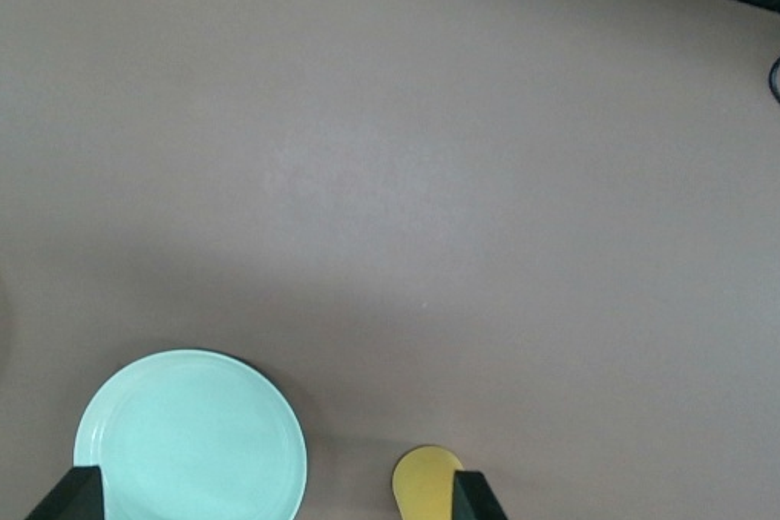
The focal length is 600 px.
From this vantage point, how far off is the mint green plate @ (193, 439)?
about 52 centimetres
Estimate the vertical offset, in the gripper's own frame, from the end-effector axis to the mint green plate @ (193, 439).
down: 13 centimetres
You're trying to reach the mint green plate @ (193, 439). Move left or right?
left
